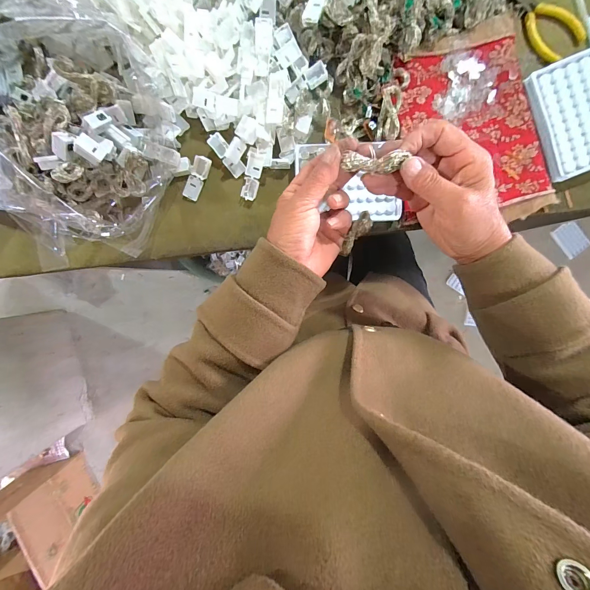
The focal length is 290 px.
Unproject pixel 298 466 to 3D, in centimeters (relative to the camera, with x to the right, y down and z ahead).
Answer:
(0.3, 11.0, 18.4)

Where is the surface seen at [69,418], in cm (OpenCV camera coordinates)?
(-74.5, 40.7, 94.9)

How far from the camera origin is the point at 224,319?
264 mm

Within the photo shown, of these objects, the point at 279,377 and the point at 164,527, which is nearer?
the point at 164,527

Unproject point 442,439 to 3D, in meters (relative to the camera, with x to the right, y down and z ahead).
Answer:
(0.097, 0.096, 0.190)

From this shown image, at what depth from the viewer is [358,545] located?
13.0cm

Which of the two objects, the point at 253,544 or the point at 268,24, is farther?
the point at 268,24

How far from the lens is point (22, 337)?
0.842 metres

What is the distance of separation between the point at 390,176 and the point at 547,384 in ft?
0.769

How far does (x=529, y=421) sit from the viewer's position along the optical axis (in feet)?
0.604

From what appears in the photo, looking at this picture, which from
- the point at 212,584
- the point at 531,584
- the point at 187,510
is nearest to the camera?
the point at 531,584

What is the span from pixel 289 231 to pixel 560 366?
261 mm

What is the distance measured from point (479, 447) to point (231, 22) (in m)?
0.476

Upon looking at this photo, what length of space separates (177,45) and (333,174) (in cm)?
24.4

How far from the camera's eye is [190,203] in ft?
1.243

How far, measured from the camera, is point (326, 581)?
0.393 ft

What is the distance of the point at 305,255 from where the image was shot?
0.260 metres

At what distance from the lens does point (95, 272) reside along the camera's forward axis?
1.023 metres

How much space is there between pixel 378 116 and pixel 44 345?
113.9 cm

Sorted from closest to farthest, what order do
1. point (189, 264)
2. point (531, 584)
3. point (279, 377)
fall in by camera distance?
1. point (531, 584)
2. point (279, 377)
3. point (189, 264)

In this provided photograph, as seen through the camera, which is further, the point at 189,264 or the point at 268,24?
the point at 189,264

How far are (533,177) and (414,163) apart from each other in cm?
21.8

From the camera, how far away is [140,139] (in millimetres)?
351
